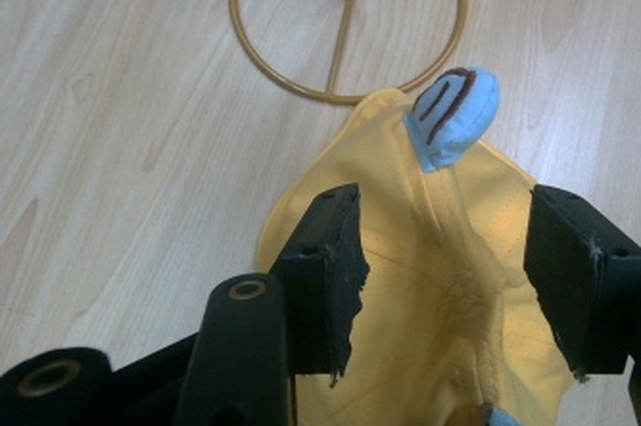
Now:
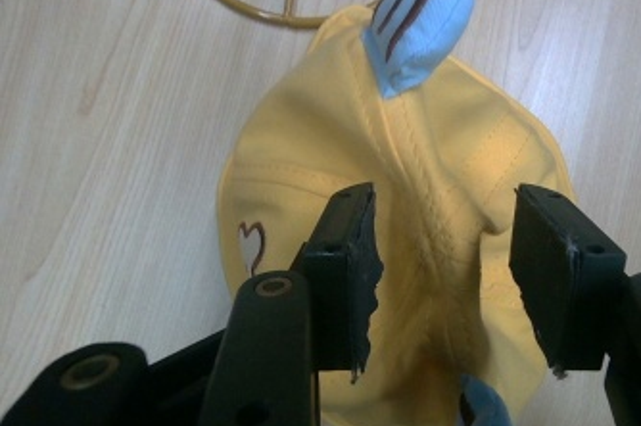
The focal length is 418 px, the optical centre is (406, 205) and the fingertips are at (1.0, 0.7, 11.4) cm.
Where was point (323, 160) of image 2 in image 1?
[366, 219]
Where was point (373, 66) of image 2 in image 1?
[414, 145]
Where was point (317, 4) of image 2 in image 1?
[354, 85]
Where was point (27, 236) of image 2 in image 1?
[84, 277]
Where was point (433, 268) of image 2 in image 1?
[463, 312]
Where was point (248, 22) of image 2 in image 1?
[294, 97]
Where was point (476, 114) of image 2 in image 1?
[496, 185]
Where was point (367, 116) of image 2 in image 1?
[410, 186]
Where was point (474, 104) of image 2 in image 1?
[494, 176]
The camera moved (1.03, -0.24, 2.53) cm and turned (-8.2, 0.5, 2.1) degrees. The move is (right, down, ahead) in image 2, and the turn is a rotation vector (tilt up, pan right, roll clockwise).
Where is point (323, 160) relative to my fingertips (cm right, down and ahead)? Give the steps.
Match in image 1: (366, 219)
Lens distortion: small
Without the rotation = (366, 219) rotated by (8.2, -0.5, -2.1) degrees = (362, 161)
Disparity in x = 362 - 323 = 39 px
Pixels from centre = 362 - 406 = -44 px
Depth = (focal length * move right - pixels from centre * move ahead) / disparity = (418 * 1.03 - (-44) * 2.53) / 39 = (430.54 - (-111.32)) / 39 = 541.86 / 39 = 13.9 cm
Right of the camera = (x - centre x) * depth / focal length = (323 - 406) * 13.9 / 418 = -2.8 cm
Down from the camera = (y - centre y) * depth / focal length = (160 - 205) * 13.9 / 418 = -1.5 cm
From the fingertips = (right, down, depth) - fingertips = (-2.8, -1.5, 13.9) - (1.0, 0.7, 11.4) = (-3.8, -2.2, 2.5) cm
Between the fingers? no
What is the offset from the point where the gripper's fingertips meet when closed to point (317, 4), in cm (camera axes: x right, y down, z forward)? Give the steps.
Match in image 1: (354, 85)
Lens distortion: small
Without the rotation = (354, 85) rotated by (8.2, -0.5, -2.1) degrees = (342, 19)
Disparity in x = 342 - 317 = 25 px
Pixels from centre = 342 - 406 = -64 px
Depth = (focal length * move right - pixels from centre * move ahead) / disparity = (418 * 1.03 - (-64) * 2.53) / 25 = (430.54 - (-161.92)) / 25 = 592.46 / 25 = 23.7 cm
Right of the camera = (x - centre x) * depth / focal length = (317 - 406) * 23.7 / 418 = -5.0 cm
Down from the camera = (y - centre y) * depth / focal length = (4 - 205) * 23.7 / 418 = -11.4 cm
From the fingertips = (right, down, depth) - fingertips = (-5.0, -11.4, 23.7) - (1.0, 0.7, 11.4) = (-6.0, -12.1, 12.3) cm
Between the fingers? no
